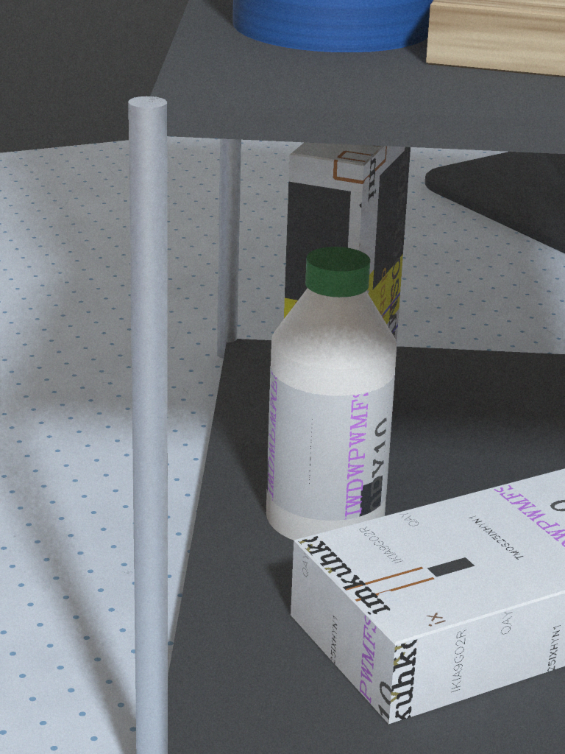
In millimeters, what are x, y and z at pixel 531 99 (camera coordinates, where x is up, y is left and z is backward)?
(92, -83, -528)

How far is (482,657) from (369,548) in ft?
0.23

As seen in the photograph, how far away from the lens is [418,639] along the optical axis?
0.65m

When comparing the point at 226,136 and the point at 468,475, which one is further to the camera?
the point at 468,475

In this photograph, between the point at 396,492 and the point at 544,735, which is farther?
the point at 396,492

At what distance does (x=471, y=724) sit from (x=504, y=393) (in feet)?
1.01

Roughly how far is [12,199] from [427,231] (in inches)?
12.61

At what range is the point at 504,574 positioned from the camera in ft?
2.26

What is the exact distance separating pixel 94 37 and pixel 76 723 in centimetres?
376.3

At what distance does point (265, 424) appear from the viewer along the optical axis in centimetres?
89.2

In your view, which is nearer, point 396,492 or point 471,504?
point 471,504

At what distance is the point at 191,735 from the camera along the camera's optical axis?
65.2 cm

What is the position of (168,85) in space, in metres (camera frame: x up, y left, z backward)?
(0.097, 0.038, -0.530)

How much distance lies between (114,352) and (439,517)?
1.073ft

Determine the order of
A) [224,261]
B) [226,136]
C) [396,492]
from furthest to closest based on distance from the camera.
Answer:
1. [224,261]
2. [396,492]
3. [226,136]

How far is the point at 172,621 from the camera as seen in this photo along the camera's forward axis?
74.1 cm

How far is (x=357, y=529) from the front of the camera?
719 millimetres

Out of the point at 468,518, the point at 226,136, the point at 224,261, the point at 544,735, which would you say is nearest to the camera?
the point at 226,136

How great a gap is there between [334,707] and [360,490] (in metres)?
0.13

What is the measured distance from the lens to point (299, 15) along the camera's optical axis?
0.57m

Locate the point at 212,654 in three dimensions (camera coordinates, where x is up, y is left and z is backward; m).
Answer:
(-0.122, 0.031, -0.702)

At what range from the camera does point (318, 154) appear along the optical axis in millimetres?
790

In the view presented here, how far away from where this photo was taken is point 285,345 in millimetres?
750
